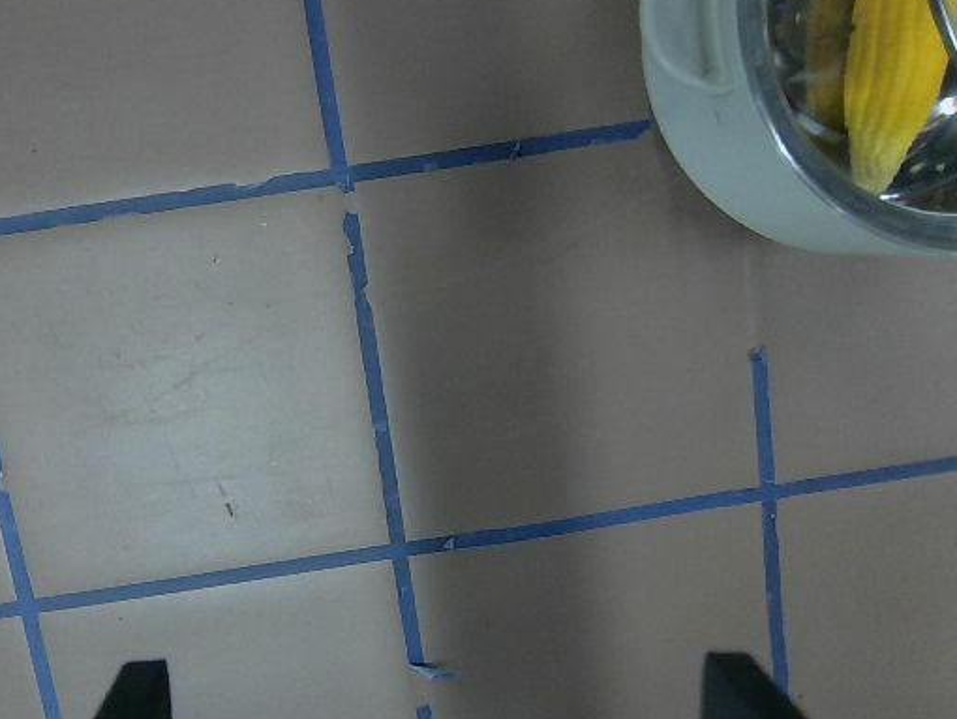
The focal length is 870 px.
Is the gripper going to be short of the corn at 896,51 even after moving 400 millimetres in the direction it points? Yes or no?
no
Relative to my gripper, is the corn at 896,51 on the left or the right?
right
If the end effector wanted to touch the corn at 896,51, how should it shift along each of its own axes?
right by 252 millimetres, up by 184 millimetres, forward by 287 millimetres
